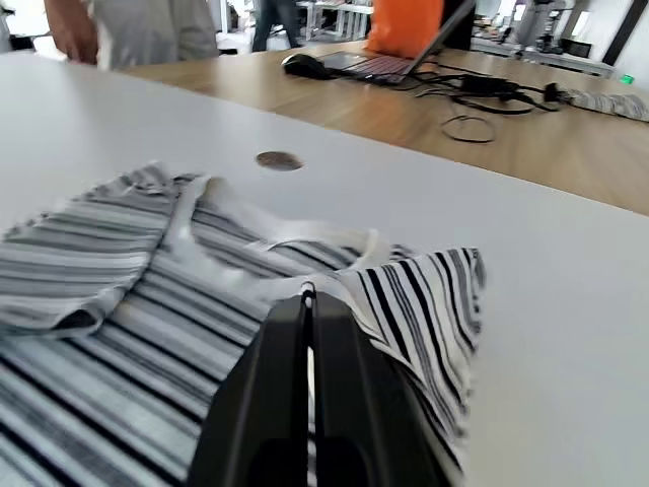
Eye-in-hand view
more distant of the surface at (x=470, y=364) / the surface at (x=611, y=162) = surface at (x=611, y=162)
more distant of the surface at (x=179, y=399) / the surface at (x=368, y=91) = surface at (x=368, y=91)
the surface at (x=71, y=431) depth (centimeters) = 11
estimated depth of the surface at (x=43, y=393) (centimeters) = 12
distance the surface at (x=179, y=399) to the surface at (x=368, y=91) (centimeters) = 59
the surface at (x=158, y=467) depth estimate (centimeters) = 10
